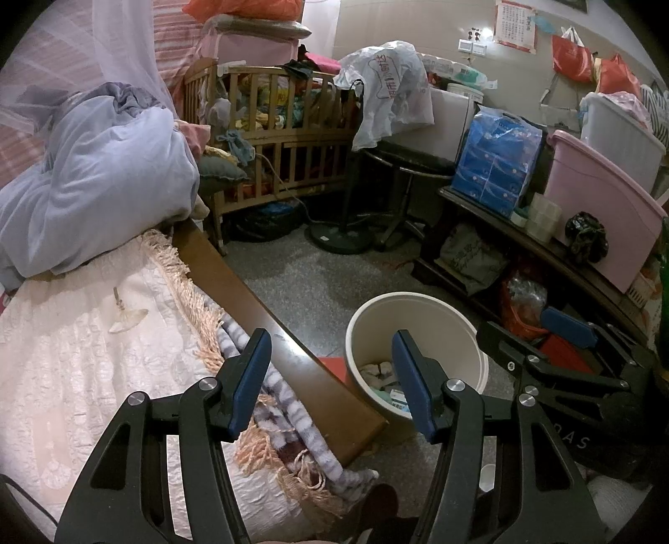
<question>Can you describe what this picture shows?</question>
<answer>A cluttered room is seen past black gripper jaws with blue pads, with a pale fringed cover and a heap of light blue bedding on the left, a wooden crib full of cloth items at the back, an open cream bin on the floor, and plastic tubs and bags on a dark low stand on the right.</answer>
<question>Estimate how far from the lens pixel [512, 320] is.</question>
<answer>About 76.4 cm</answer>
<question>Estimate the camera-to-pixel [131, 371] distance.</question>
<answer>About 21.0 cm</answer>
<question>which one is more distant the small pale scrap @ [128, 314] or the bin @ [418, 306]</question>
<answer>The bin</answer>
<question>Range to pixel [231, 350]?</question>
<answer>About 24.2 cm</answer>
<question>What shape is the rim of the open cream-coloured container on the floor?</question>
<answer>Its rim is round.</answer>
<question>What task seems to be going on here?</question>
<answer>Tidying up a bedroom</answer>
